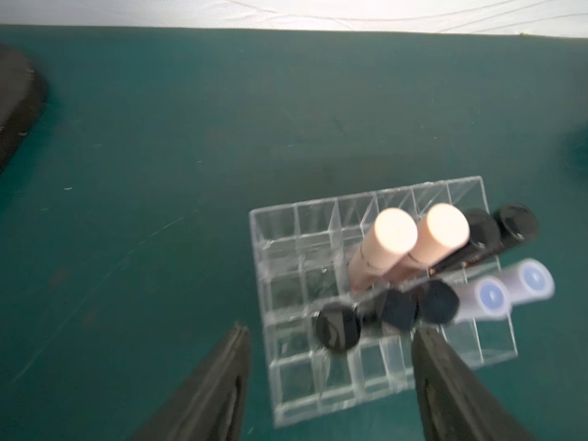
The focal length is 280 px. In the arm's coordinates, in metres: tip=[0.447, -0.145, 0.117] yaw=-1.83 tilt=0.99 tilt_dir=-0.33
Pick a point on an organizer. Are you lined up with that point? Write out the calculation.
Organizer: pixel (291, 288)
Spot straight below the gripper: (321, 347)
Offset right in the picture ≈ -0.018 m
Offset up in the picture ≈ 0.037 m
Picture right, in the arm's axes = (cos(yaw), sin(yaw)) = (cos(-1.83), sin(-1.83)) = (-0.256, -0.967)
Picture up, in the arm's axes = (-sin(yaw), cos(yaw)) = (0.967, -0.256)
Move = offset right * picture right + offset up * picture up = -0.018 * (-0.256, -0.967) + 0.037 * (0.967, -0.256) = (0.040, 0.008) m
Goal = tip + move = (0.447, -0.145) + (0.040, 0.008) = (0.487, -0.137) m
Length of the move = sqrt(0.040^2 + 0.008^2) = 0.041 m
Lined up (within 0.02 m)? 0.041 >= 0.02, so no
